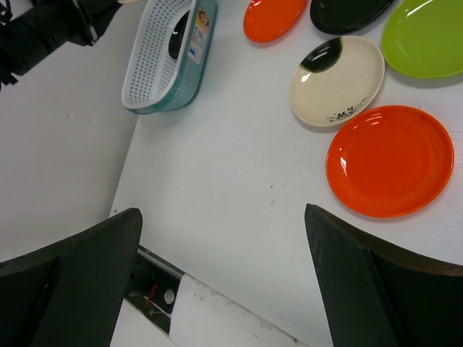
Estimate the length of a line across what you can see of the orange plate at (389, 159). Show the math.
Actual span ≈ 14.6 cm
Edges: (389, 106), (389, 217)
Span in pixels = 217 - 106 = 111 px
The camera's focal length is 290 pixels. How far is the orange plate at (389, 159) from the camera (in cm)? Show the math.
Distance = focal length · actual span / span in pixels = 290 · 14.6 / 111 = 38.1 cm
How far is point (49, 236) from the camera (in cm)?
74.5
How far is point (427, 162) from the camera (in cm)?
33.8
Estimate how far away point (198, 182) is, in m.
0.606
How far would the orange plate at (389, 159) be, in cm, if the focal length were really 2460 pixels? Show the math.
Distance = focal length · actual span / span in pixels = 2460 · 14.6 / 111 = 323.6 cm
